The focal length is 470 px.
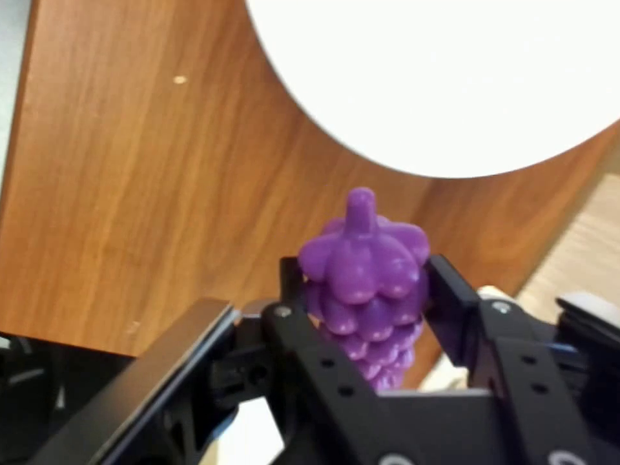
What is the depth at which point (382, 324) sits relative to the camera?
0.527 ft

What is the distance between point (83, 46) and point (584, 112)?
0.255m

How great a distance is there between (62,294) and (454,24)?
0.932ft

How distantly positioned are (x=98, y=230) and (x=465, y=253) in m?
0.252

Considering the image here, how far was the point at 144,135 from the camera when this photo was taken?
26.6 centimetres

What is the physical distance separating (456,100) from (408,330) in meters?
0.131

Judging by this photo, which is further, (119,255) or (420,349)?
(420,349)

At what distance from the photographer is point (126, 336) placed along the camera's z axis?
325 mm

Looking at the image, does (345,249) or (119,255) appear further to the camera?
(119,255)

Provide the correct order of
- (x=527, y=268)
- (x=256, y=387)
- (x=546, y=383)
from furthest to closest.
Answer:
(x=527, y=268), (x=256, y=387), (x=546, y=383)

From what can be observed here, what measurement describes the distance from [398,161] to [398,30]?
3.23 inches

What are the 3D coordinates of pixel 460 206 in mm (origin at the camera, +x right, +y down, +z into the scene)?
(102, -18, 330)

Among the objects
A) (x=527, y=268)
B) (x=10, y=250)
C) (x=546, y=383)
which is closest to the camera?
(x=546, y=383)

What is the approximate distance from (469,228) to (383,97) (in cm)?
15.0

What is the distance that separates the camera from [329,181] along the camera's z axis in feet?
0.992

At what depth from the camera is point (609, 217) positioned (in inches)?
12.41

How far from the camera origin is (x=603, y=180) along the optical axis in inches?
12.85

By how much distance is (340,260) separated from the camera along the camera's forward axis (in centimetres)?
16.0

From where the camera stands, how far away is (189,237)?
0.988 ft

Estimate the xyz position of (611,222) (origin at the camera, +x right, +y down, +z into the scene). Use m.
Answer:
(0.193, -0.006, 0.314)

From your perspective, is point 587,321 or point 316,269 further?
point 316,269

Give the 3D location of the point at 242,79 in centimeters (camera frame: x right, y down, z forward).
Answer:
(-3.8, -8.5, 26.3)

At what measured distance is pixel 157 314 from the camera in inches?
12.70
